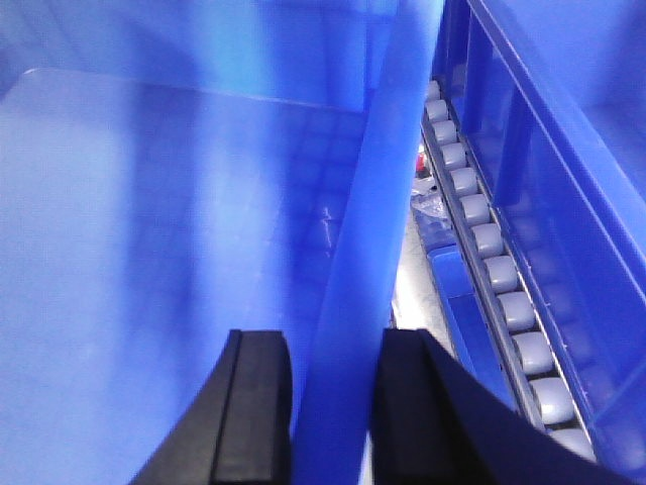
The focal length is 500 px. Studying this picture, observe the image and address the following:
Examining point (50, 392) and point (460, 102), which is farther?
point (460, 102)

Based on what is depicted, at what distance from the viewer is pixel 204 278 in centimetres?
29.7

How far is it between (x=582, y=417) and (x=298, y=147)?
10.49 inches

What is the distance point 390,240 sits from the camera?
142 mm

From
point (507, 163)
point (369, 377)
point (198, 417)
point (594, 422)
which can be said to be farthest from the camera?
point (507, 163)

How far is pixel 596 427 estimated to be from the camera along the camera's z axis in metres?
0.328

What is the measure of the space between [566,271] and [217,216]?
0.218 metres

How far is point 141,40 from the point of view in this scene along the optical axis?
35.9 cm

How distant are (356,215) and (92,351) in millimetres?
207

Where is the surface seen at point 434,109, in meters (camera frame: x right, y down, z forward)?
(0.127, -0.131, 0.562)

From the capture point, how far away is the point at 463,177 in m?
0.486

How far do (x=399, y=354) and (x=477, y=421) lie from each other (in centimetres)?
2.8

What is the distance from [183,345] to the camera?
10.93 inches

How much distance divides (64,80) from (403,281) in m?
0.313

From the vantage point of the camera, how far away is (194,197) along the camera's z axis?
0.332 m

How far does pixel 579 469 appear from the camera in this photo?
0.066 meters

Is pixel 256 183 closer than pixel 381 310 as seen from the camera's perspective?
No

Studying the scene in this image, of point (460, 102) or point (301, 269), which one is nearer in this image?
point (301, 269)

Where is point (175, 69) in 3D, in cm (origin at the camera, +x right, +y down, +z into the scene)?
(-10.7, -11.5, 36.8)

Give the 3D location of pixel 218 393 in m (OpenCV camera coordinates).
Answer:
(-0.018, 0.029, 0.087)

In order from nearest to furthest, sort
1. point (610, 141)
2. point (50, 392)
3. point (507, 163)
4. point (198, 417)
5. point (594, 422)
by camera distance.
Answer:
point (198, 417)
point (50, 392)
point (594, 422)
point (507, 163)
point (610, 141)

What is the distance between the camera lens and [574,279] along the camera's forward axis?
0.953 ft

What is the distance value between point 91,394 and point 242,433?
229 millimetres
